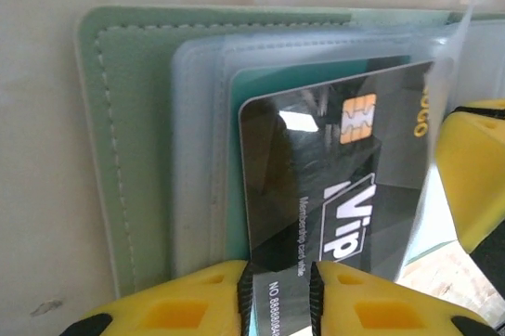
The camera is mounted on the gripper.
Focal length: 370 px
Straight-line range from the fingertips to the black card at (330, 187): 27 millimeters.
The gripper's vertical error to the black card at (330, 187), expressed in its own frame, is 22 millimeters up.
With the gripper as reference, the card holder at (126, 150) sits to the left.
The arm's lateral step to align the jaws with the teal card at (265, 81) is 3 millimeters left.
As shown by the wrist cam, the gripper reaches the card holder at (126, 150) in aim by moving up.
